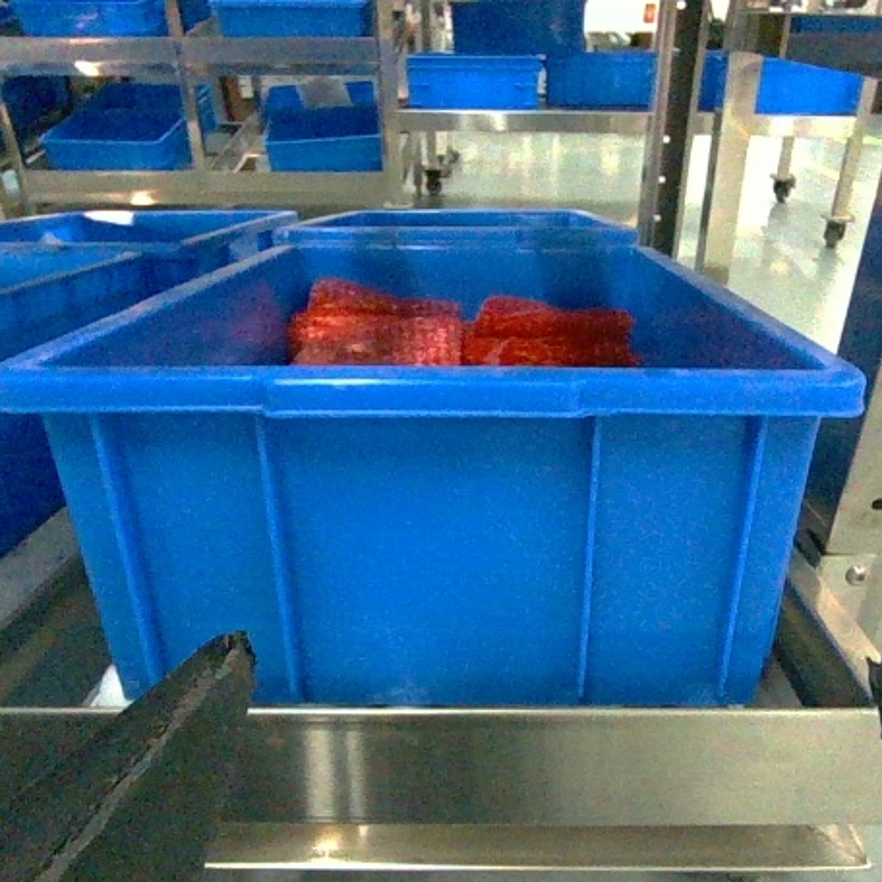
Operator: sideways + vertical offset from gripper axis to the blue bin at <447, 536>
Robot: Left 3.0 centimetres / down 11.6 centimetres
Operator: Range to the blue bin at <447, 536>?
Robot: 32.9 centimetres
